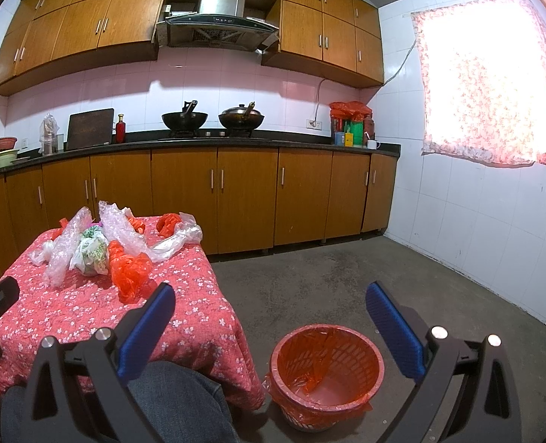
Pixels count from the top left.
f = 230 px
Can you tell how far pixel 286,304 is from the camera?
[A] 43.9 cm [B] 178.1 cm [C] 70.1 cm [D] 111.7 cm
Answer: [D]
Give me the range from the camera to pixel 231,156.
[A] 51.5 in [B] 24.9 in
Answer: [A]
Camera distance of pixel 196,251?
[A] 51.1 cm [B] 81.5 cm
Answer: [A]
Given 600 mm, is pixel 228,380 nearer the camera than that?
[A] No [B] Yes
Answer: [B]
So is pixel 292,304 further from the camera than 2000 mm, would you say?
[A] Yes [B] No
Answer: [B]
